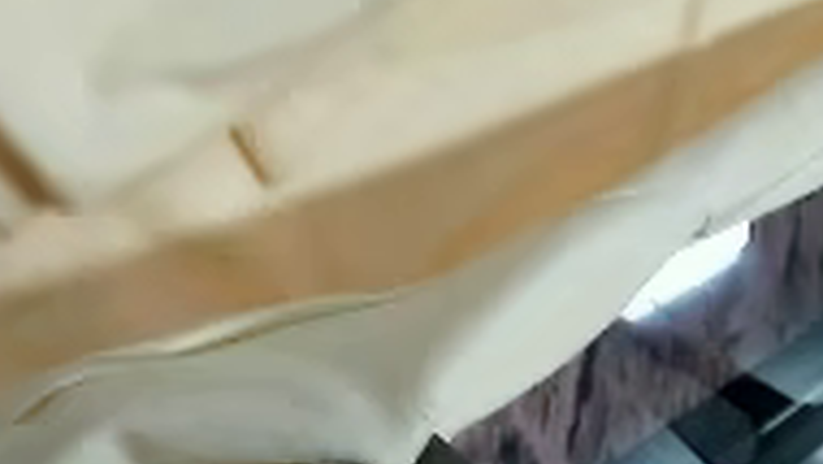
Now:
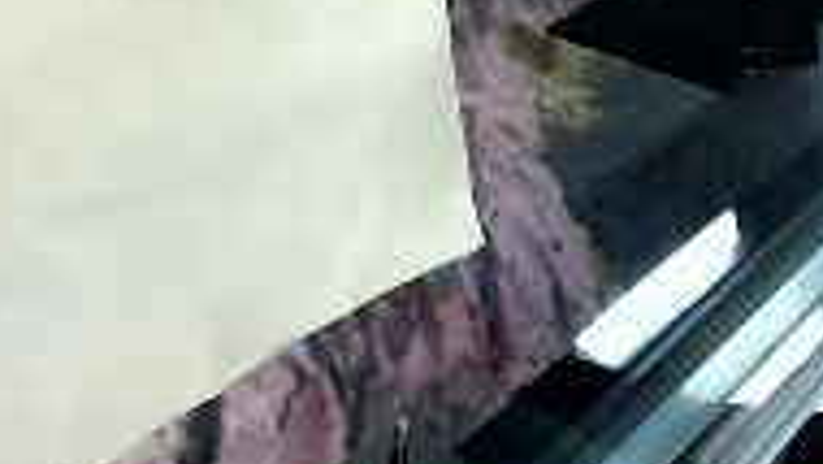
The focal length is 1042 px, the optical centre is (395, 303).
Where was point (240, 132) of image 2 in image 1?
[594, 33]
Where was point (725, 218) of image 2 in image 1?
out of view
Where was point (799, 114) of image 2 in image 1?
out of view
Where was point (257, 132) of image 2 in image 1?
[608, 38]
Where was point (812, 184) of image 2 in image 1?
out of view
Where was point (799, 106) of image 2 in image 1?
out of view
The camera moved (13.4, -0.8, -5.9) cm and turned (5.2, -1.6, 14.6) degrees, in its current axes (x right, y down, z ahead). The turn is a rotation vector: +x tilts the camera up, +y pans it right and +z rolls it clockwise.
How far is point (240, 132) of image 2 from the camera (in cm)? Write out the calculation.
In image 1: (594, 33)
Lens distortion: small
Corrected for the turn = (594, 33) rotated by (-5.2, 1.6, -14.6) degrees = (558, 86)
Parallax in x = 558 - 240 = 318 px
Pixels from centre = 558 - 395 = 163 px
Depth = (focal length · move right - pixels from centre · move ahead) / parallax = (1042 · 13.4 - 163 · (-5.9)) / 318 = (13962.8 - (-961.7)) / 318 = 14924.5 / 318 = 46.9 cm
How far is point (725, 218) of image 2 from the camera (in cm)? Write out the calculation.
In image 1: out of view, so can't triangulate
Depth by eye ≈ 74.5 cm
